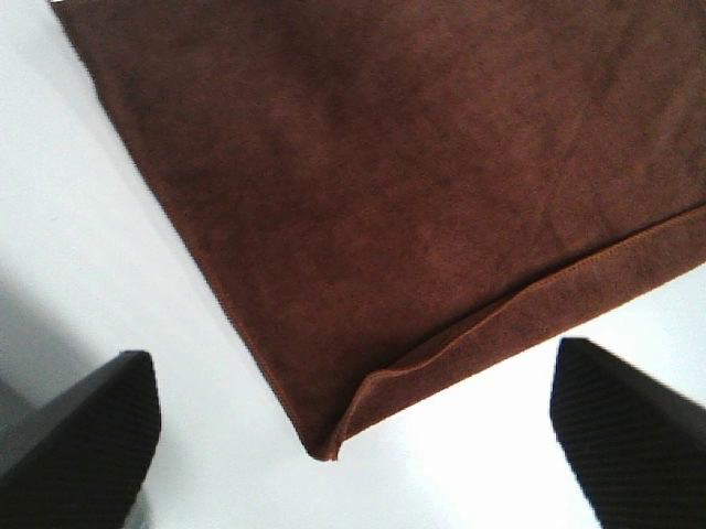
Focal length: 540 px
Relative to the camera, the point at <606, 236> sits at a depth of 32.3 centimetres.
The straight-line distance between the point at <210, 43> and the point at <606, 236> is 25.3 centimetres.
The point at <638, 58> and the point at <415, 157> are 13.9 centimetres apart.
From where the picture was taken, the point at <210, 487> is about 32.8 centimetres away.
